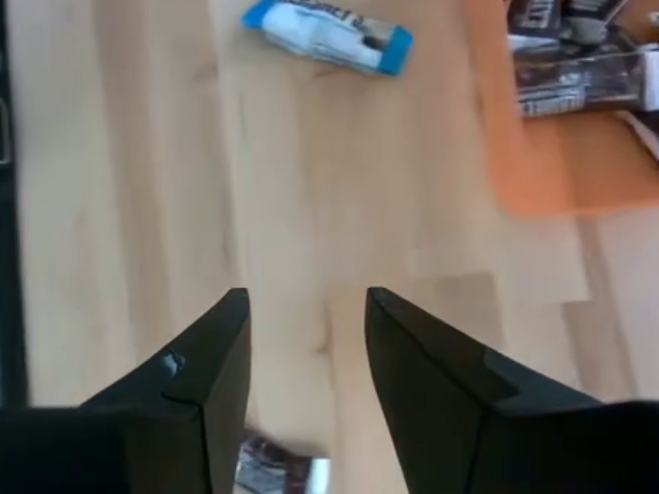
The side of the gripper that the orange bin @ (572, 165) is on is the right.
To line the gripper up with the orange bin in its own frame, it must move 5mm up.
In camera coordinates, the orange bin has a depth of 238mm.
